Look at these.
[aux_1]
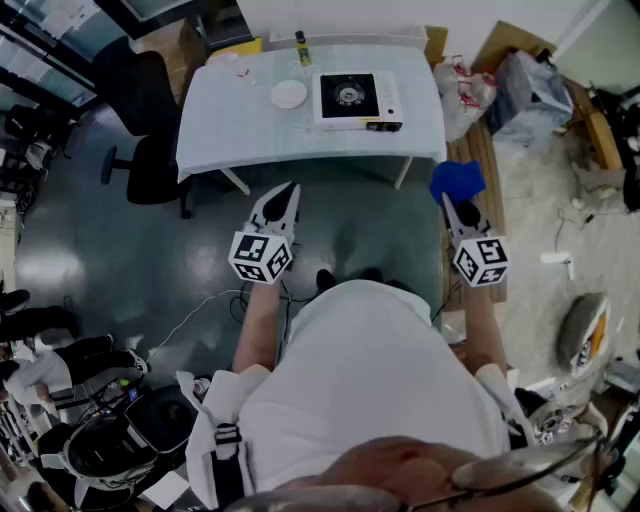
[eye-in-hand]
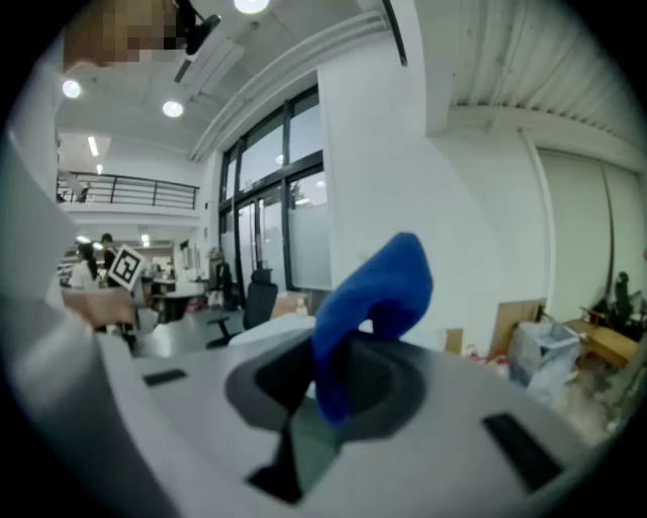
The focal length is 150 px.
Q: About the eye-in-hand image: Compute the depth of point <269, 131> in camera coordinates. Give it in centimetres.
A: about 269 centimetres
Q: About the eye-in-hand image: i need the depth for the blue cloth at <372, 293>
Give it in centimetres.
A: about 8 centimetres
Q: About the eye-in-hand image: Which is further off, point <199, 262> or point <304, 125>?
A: point <199, 262>
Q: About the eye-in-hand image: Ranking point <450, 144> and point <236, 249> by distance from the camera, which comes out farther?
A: point <236, 249>
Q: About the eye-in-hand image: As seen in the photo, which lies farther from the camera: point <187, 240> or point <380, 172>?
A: point <187, 240>
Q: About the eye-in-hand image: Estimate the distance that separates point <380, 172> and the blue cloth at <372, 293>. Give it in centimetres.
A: about 165 centimetres
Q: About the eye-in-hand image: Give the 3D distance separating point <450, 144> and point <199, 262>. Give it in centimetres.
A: about 559 centimetres
